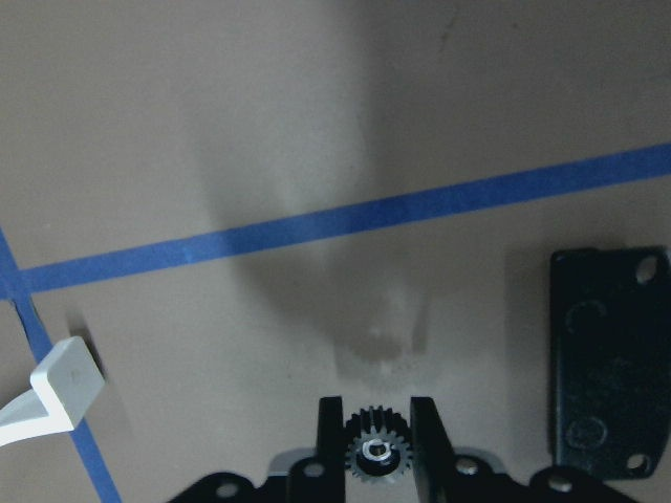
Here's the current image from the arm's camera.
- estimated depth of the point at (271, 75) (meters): 0.154
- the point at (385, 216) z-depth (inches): 6.5
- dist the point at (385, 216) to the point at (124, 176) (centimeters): 9.1
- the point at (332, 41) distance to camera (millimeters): 149
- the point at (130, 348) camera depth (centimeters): 19.0
